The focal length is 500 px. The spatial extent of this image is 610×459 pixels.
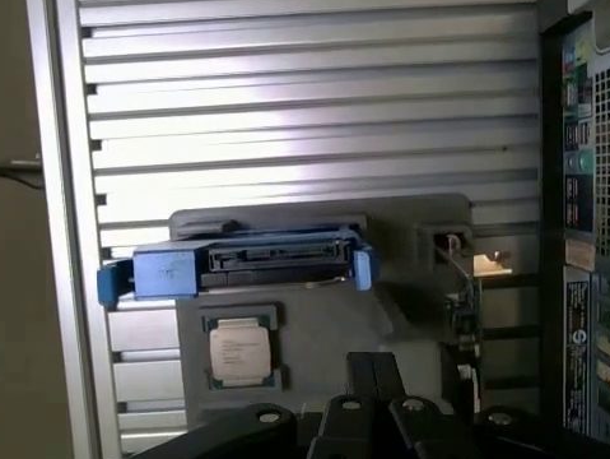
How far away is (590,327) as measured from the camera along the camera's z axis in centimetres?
34.1

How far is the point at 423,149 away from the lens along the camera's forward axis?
1.175ft

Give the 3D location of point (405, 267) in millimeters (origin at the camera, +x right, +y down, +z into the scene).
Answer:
(72, 27, 357)

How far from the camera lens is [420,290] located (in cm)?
35.8

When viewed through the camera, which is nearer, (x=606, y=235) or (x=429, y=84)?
(x=606, y=235)

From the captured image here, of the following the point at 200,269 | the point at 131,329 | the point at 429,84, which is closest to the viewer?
the point at 200,269

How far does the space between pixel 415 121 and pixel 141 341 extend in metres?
0.257

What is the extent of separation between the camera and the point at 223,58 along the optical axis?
0.357 meters

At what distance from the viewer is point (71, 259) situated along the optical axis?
374 millimetres

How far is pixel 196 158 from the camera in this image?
1.199 feet

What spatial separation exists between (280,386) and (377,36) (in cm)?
25.7

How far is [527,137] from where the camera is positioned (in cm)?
35.3

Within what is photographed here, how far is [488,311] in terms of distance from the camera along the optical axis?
367mm

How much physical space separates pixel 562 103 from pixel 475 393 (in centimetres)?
20.0

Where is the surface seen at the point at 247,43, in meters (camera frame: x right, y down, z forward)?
(-0.040, -0.131, 0.356)

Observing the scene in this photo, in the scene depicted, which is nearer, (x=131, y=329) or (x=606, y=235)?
(x=606, y=235)

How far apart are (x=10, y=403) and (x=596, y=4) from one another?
4.720ft

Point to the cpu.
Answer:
(240, 351)

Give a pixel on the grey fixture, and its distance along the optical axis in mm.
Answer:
[319, 323], 364 mm
